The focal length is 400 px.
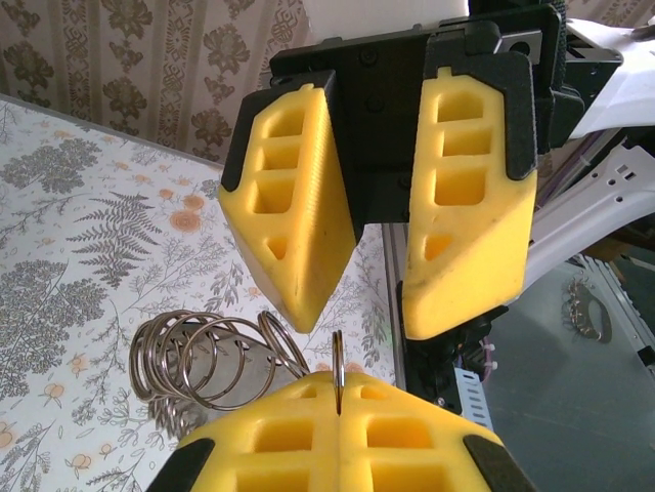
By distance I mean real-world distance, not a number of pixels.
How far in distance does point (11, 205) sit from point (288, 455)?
21.81 inches

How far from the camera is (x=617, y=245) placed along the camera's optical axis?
120.0cm

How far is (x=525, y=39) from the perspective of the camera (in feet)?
0.39

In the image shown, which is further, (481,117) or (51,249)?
(51,249)

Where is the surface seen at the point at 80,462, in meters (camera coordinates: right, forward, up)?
(-0.209, 0.330, -0.180)

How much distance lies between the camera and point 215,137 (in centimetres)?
69.2

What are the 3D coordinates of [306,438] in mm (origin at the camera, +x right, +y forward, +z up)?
(-4, 71, -34)

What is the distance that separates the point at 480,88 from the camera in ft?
0.32

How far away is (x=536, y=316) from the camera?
691mm

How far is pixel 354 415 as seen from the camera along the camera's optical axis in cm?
7.1

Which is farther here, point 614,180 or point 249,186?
point 614,180

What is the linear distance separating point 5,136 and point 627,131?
0.73 m

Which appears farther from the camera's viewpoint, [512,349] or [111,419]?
[512,349]

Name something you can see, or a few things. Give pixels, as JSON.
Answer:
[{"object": "thin dark metal wire keyring", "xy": [338, 374]}]

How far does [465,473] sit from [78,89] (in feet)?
2.56

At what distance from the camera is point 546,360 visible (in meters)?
0.62

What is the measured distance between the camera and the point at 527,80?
9.4 centimetres

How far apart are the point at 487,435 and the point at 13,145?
0.66 metres
